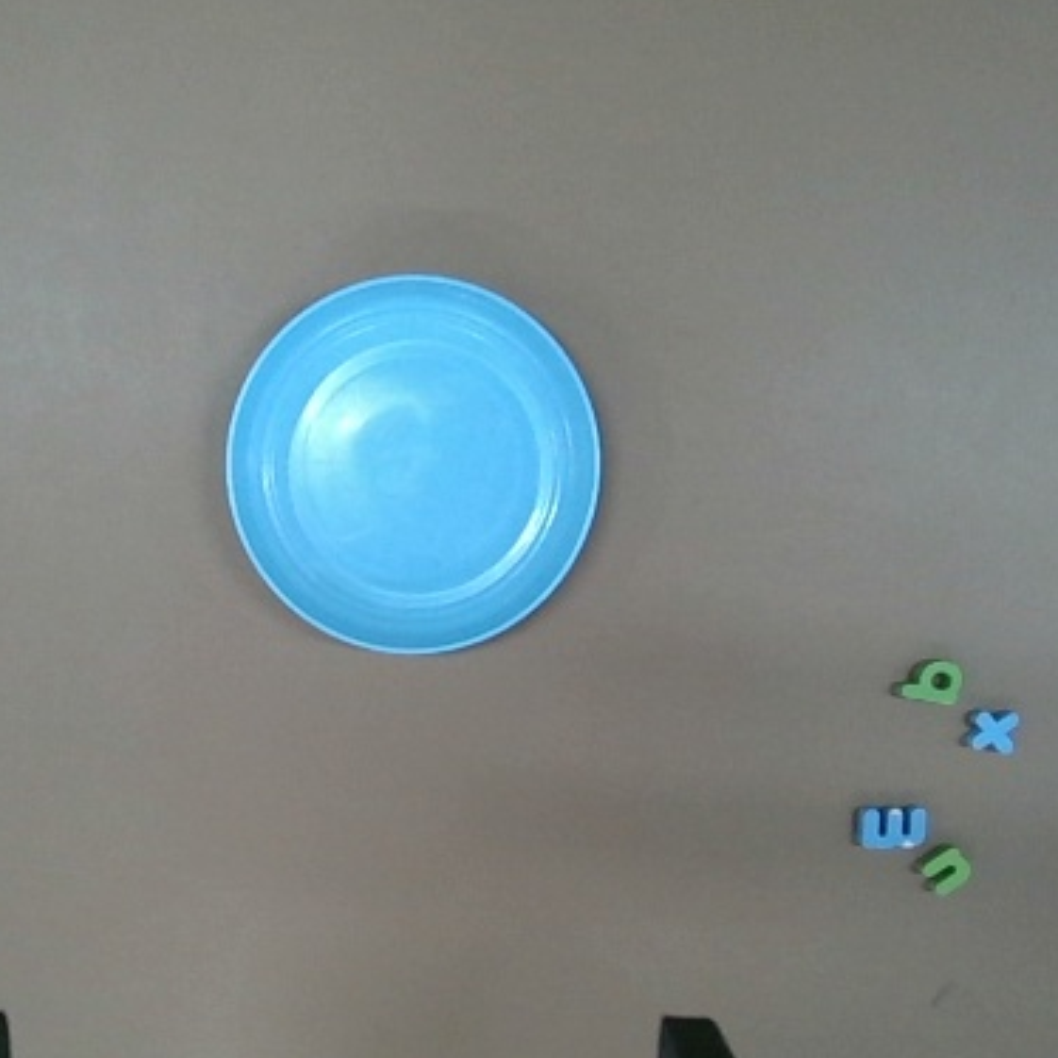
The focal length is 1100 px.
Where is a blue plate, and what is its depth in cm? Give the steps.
Location: (414, 442)
Edge pixels: (413, 275), (413, 652)
Apparent span = 652 - 275 = 377 px
Real span ≈ 19.8 cm
Depth = focal length × real span / apparent span = 1100 × 19.8 / 377 = 57.8 cm
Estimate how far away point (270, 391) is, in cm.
58.5
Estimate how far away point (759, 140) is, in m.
0.577
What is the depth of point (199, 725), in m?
0.633
